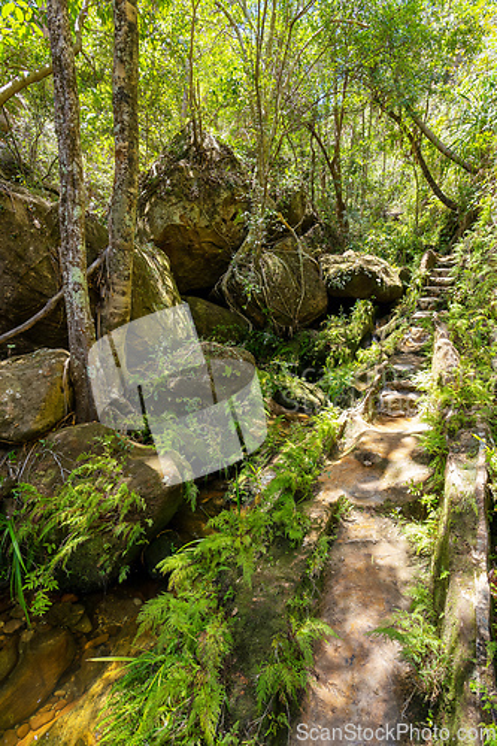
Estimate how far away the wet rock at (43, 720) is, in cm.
289.5
